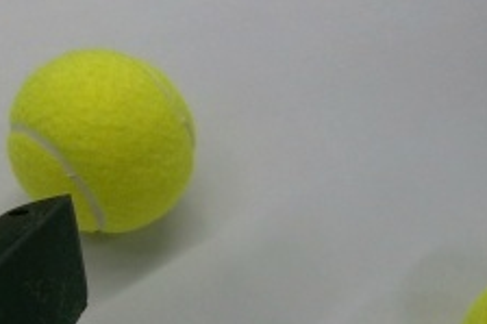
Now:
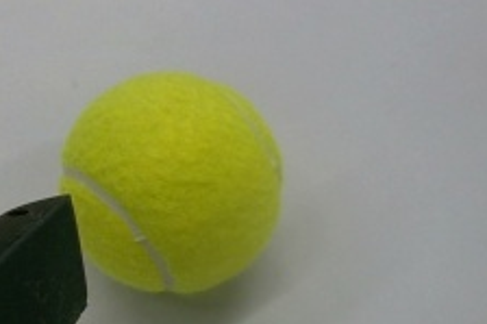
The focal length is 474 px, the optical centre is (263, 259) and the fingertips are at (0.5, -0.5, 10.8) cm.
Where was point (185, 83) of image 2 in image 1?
[107, 54]
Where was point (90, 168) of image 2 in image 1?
[29, 119]
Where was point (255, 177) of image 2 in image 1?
[164, 126]
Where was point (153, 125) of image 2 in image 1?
[79, 83]
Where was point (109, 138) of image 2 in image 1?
[44, 95]
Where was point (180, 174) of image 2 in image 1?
[100, 120]
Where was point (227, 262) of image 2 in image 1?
[145, 195]
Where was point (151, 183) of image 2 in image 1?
[77, 127]
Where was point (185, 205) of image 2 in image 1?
[106, 145]
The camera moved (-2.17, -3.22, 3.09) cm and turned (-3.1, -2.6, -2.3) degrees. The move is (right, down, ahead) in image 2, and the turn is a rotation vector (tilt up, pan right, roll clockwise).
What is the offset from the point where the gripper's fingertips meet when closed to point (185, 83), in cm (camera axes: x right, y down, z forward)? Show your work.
Match in image 1: (107, 54)
Lens distortion: small
Corrected for the turn = (107, 54) rotated by (3.1, 2.6, 2.3) degrees = (136, 20)
Shift in y = 20 - 83 = -63 px
Pixels from centre = 20 - 259 = -239 px
Depth = (focal length * move down - pixels from centre * move ahead) / shift = (474 * (-3.22) - (-239) * 3.09) / (-63) = (-1526.28 - (-738.51)) / (-63) = -787.77 / (-63) = 12.5 cm
Right of the camera = (x - centre x) * depth / focal length = (185 - 263) * 12.5 / 474 = -2.1 cm
Down from the camera = (y - centre y) * depth / focal length = (83 - 259) * 12.5 / 474 = -4.6 cm
Offset = (right, down, depth) - fingertips = (-2.1, -4.6, 12.5) - (0.5, -0.5, 10.8) = (-2.6, -4.1, 1.7) cm
Would closing now pinch that exact spot? no
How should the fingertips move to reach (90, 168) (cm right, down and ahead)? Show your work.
Match in image 1: (29, 119)
Lens distortion: small
Corrected for the turn = (29, 119) rotated by (3.1, 2.6, 2.3) degrees = (58, 85)
Shift in y = 85 - 168 = -83 px
Pixels from centre = 85 - 259 = -174 px
Depth = (focal length * move down - pixels from centre * move ahead) / shift = (474 * (-3.22) - (-174) * 3.09) / (-83) = (-1526.28 - (-537.66)) / (-83) = -988.62 / (-83) = 11.9 cm
Right of the camera = (x - centre x) * depth / focal length = (90 - 263) * 11.9 / 474 = -4.3 cm
Down from the camera = (y - centre y) * depth / focal length = (168 - 259) * 11.9 / 474 = -2.3 cm
Offset = (right, down, depth) - fingertips = (-4.3, -2.3, 11.9) - (0.5, -0.5, 10.8) = (-4.8, -1.8, 1.1) cm
Would closing now pinch that exact spot? no
